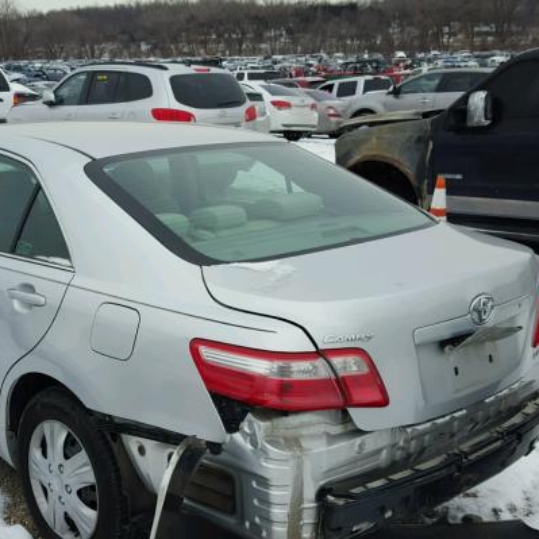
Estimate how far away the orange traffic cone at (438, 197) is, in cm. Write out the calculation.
Edges: (439, 175), (437, 218)
Real span: about 34.5 cm
Apparent span = sqrt((439 - 437)^2 + (218 - 175)^2) = 43 px
Focal length: about 850 px
Distance from the camera = focal length * real span / apparent span = 850 * 34.5 / 43 = 682.0 cm
